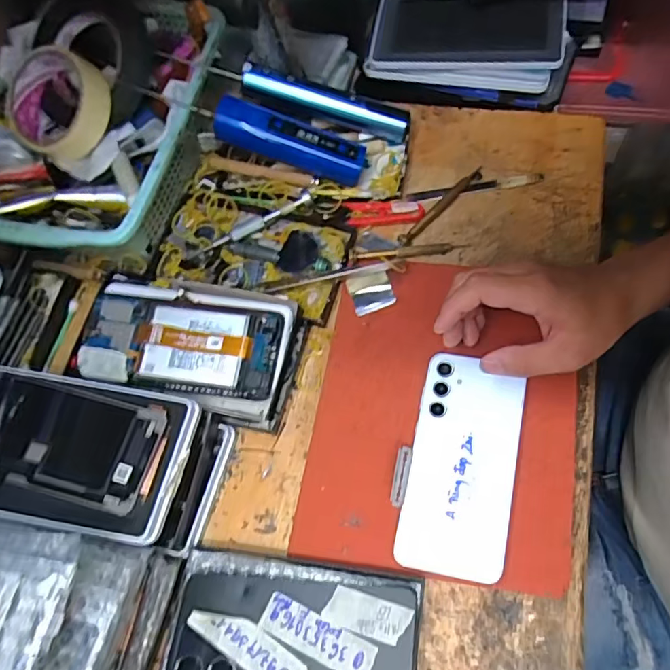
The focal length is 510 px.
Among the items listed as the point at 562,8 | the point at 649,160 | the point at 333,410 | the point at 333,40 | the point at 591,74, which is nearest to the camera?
the point at 333,410

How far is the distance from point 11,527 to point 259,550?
15.9 cm

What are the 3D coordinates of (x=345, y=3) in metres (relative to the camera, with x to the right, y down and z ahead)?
(0.022, -0.451, 0.715)

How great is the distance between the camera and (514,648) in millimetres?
324

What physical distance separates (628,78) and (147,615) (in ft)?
2.099

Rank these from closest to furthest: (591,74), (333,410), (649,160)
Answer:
(333,410) < (591,74) < (649,160)

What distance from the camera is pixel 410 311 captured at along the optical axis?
42.7 centimetres

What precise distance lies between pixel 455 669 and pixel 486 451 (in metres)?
0.146

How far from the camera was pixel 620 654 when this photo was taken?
0.389m

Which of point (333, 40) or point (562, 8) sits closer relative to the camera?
point (562, 8)

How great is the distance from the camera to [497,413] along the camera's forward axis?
37.1 cm

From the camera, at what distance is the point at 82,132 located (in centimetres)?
48.6

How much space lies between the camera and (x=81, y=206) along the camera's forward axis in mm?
476

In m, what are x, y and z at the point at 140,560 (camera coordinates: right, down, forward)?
(-0.124, 0.151, 0.361)

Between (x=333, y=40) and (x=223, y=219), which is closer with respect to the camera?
(x=223, y=219)

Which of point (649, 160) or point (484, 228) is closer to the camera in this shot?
point (484, 228)

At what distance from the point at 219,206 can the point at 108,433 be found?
226 millimetres

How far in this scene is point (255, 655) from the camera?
33.8cm

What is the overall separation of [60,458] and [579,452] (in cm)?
37.1

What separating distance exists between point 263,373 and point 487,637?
248 mm

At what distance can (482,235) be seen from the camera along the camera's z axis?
0.444 m

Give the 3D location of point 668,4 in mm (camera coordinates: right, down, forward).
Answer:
(369, -363, 516)

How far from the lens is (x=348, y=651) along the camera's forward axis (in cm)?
32.7
